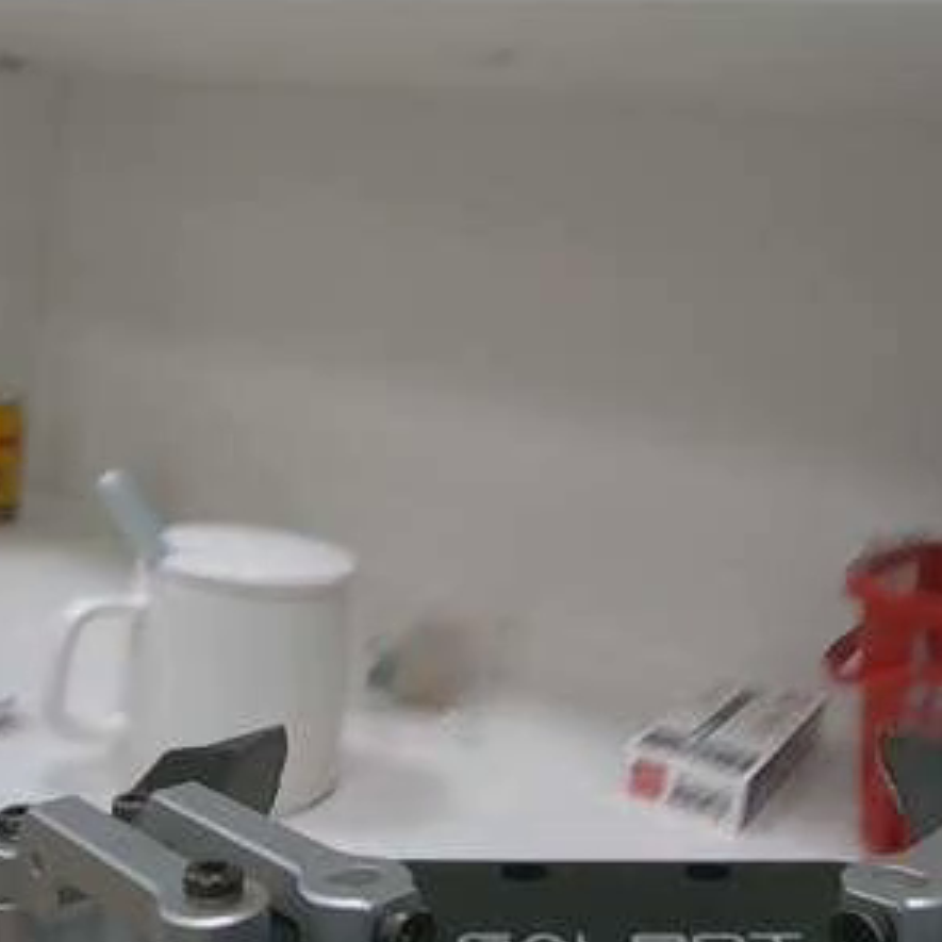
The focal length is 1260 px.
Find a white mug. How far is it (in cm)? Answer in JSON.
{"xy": [237, 624], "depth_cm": 46.4}
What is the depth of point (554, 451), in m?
0.77
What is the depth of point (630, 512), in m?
0.75
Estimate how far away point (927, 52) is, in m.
0.49
